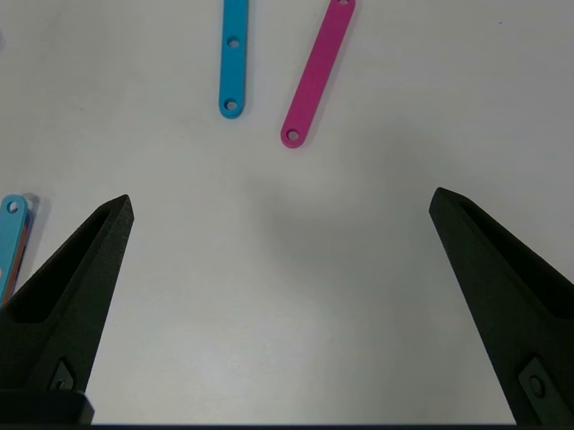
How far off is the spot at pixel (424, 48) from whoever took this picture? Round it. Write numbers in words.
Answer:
Twenty-nine centimetres
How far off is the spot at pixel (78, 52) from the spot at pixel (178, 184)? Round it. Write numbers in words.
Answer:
Fourteen centimetres
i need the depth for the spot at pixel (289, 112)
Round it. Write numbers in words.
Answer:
Twenty-eight centimetres
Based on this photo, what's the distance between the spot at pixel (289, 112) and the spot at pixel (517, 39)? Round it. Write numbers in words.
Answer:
Seventeen centimetres
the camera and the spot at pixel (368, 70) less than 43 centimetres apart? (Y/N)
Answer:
Y
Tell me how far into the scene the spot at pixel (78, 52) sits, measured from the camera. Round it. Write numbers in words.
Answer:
Thirty centimetres
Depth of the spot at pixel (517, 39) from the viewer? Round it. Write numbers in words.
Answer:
Twenty-nine centimetres
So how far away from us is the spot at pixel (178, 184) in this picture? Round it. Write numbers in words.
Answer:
Twenty-eight centimetres
